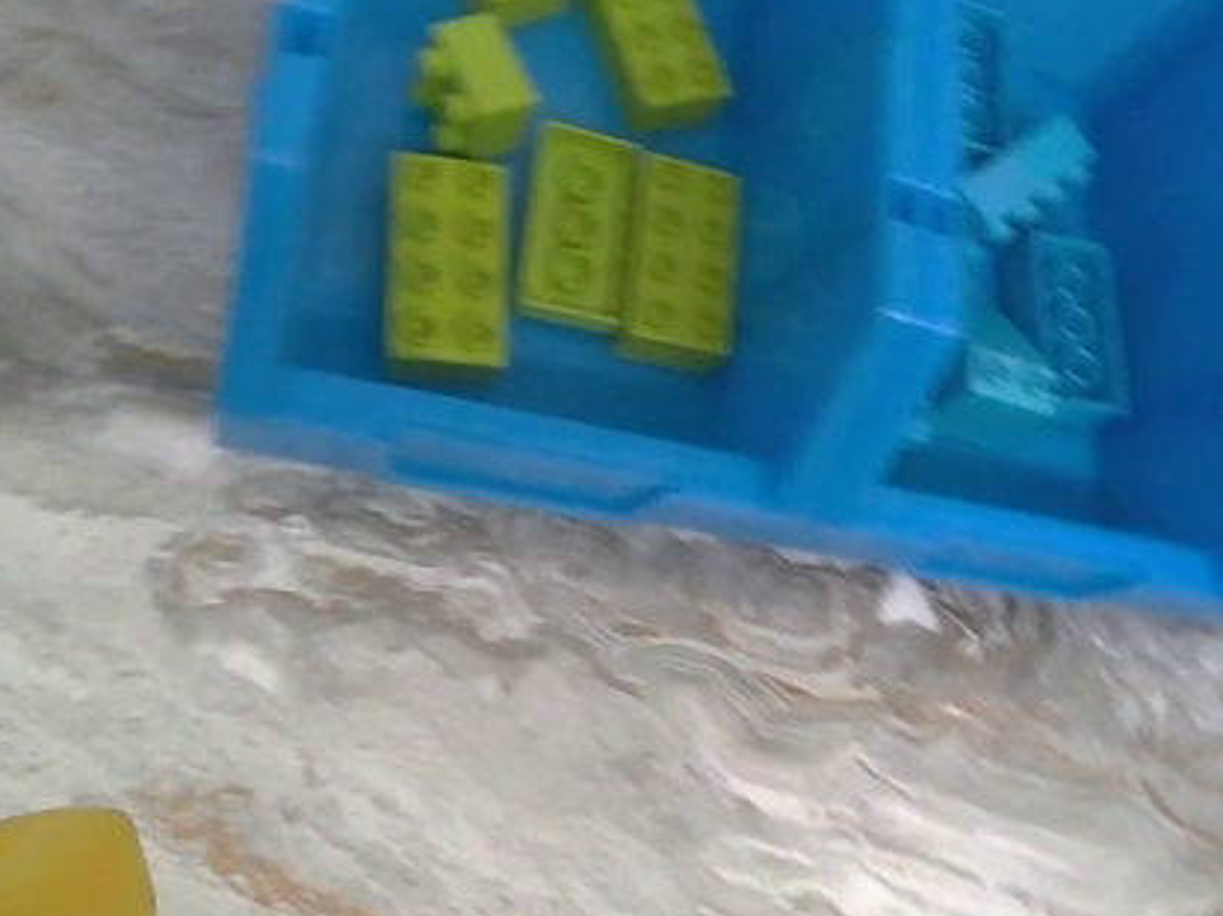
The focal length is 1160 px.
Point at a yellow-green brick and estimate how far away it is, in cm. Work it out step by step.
Pixel: (583, 169)
Opposite edges: (526, 222), (629, 233)
Size in the image = √((629 - 526)² + (233 - 222)²) = 104 px
True size ≈ 3.3 cm
Distance from the camera = focal length × true size / size in the image = 1160 × 3.3 / 104 = 36.8 cm
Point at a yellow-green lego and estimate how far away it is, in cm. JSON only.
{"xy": [663, 60], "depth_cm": 37.7}
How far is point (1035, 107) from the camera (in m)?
0.459
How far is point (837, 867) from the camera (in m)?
0.344
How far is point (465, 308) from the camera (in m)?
0.327
